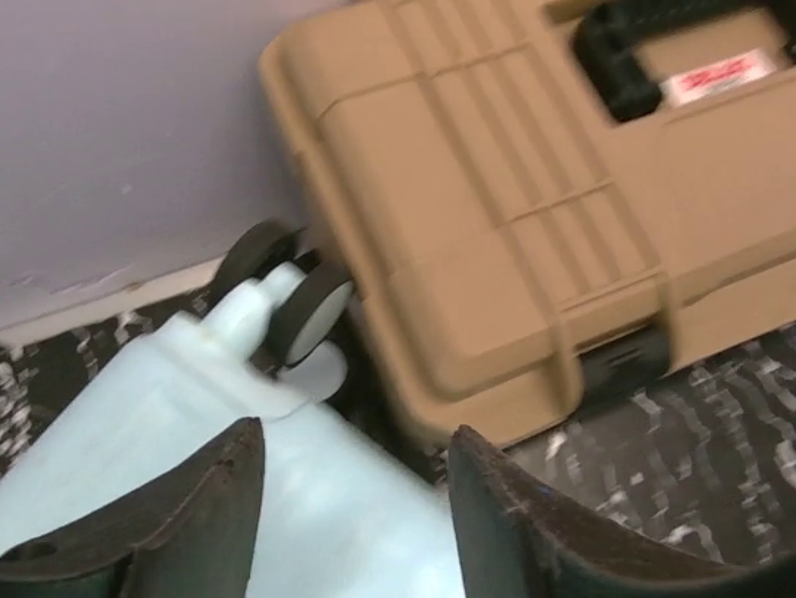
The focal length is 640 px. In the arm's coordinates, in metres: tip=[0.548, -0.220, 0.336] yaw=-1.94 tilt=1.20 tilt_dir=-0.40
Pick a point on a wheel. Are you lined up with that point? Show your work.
Wheel: at (308, 315)
Going straight down, the gripper lands at: (340, 486)
Offset right in the image ≈ -0.014 m
Offset up in the image ≈ 0.073 m
Image right, in the arm's axes = (cos(yaw), sin(yaw)) = (cos(-1.94), sin(-1.94)) = (-0.361, -0.933)
Image up, in the arm's axes = (-sin(yaw), cos(yaw)) = (0.933, -0.361)
Move = offset right * image right + offset up * image up = -0.014 * (-0.361, -0.933) + 0.073 * (0.933, -0.361) = (0.073, -0.013) m
New position = tip + move = (0.548, -0.220) + (0.073, -0.013) = (0.621, -0.233) m
Distance to move = sqrt(0.073^2 + (-0.013)^2) = 0.074 m
Lined up (within 0.02 m)? 0.074 >= 0.02, so no
